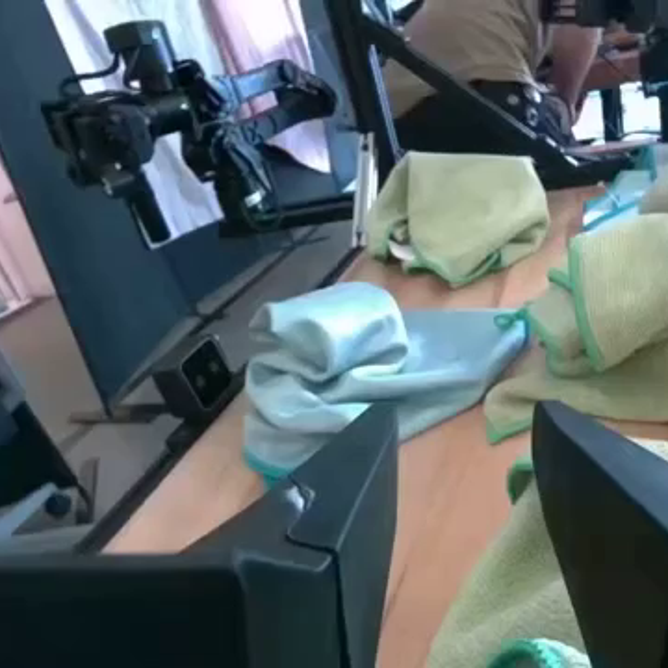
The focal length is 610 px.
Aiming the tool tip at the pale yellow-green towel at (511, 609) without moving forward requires 1.5 centimeters right and 8.2 centimeters down.
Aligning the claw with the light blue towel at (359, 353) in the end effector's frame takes 5.4 centimeters left and 9.8 centimeters down.
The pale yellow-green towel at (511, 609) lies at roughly 17.5 centimeters from the camera.
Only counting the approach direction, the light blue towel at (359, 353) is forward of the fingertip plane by 27.0 centimeters.
